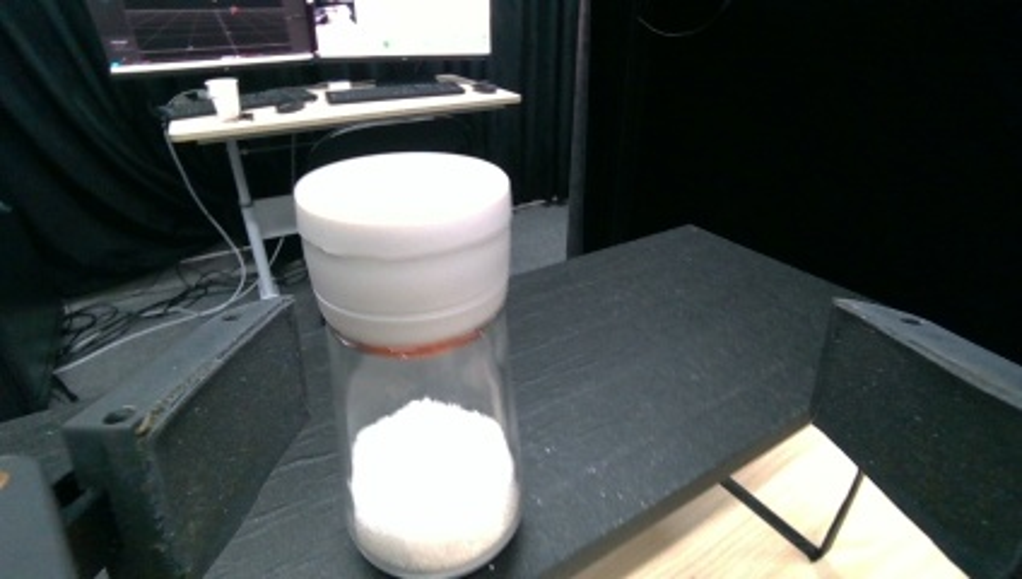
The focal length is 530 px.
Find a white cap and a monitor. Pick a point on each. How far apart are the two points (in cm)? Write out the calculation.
White cap: at (403, 211), depth ≈ 12.0 cm
Monitor: at (160, 34), depth ≈ 147.1 cm
Offset across the image ≈ 119.7 cm
Depth offset = 147.1 - 12.0 = 135.1 cm
Straight-line distance = √(offset across the image² + depth offset²) = √(119.7² + 135.1²) = 180.5 cm
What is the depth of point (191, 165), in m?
1.859
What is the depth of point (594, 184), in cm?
152.2
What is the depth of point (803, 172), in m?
1.154
